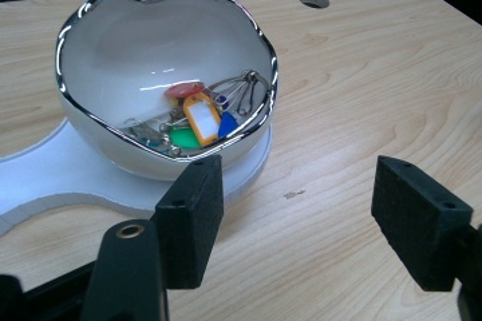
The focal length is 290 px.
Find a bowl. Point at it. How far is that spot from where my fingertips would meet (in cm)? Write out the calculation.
Where the fingertips would meet: pixel (295, 180), depth ≈ 11.4 cm
Bowl: pixel (166, 63), depth ≈ 23.3 cm
Forward = object depth − fingertip depth = 23.3 − 11.4 = 11.9 cm
Right of the fingertips ≈ -9.3 cm
Down from the fingertips ≈ -8.6 cm
Total distance = √(forward² + right² + down²) = √(11.9² + (-9.3)² + (-8.6)²) = 17.4 cm
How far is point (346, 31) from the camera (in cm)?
40.2
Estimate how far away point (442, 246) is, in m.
0.071
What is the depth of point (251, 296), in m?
0.193
